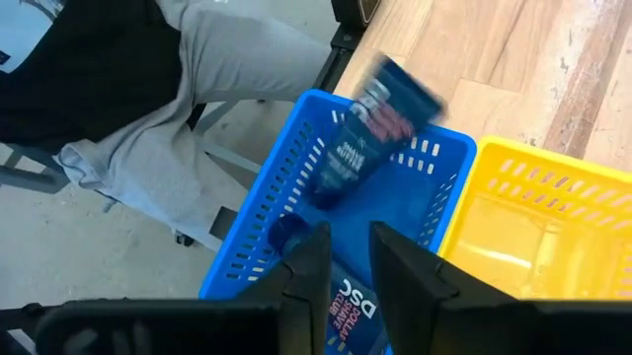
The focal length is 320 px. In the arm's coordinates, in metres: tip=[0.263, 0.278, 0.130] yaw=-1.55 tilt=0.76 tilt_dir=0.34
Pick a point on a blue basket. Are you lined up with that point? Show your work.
Blue basket: at (407, 196)
Spot straight below the gripper: (384, 265)
Gap right in the image ≈ 0.020 m
Gap up in the image ≈ 0.049 m
Image right, in the arm's axes = (cos(yaw), sin(yaw)) = (cos(-1.55), sin(-1.55)) = (0.021, -1.000)
Image up, in the arm's axes = (-sin(yaw), cos(yaw)) = (1.000, 0.021)
Move = gap right · image right + gap up · image up = 0.020 · (0.021, -1.000) + 0.049 · (1.000, 0.021) = (0.049, -0.019) m
Target = tip + move = (0.263, 0.278) + (0.049, -0.019) = (0.312, 0.259) m
Length of the move = √(0.049² + (-0.019)²) = 0.053 m
Lined up (within 0.02 m)? 0.053 ≥ 0.02, so no
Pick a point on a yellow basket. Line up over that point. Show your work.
Yellow basket: at (538, 238)
Spot straight below the gripper: (384, 265)
Gap right in the image ≈ 0.099 m
Gap up in the image ≈ 0.016 m
Image right, in the arm's axes = (cos(yaw), sin(yaw)) = (cos(-1.55), sin(-1.55)) = (0.021, -1.000)
Image up, in the arm's axes = (-sin(yaw), cos(yaw)) = (1.000, 0.021)
Move = gap right · image right + gap up · image up = 0.099 · (0.021, -1.000) + 0.016 · (1.000, 0.021) = (0.018, -0.099) m
Target = tip + move = (0.263, 0.278) + (0.018, -0.099) = (0.281, 0.179) m
Length of the move = √(0.018² + (-0.099)²) = 0.101 m
Lined up to begin with (within 0.02 m)? 0.101 ≥ 0.02, so no
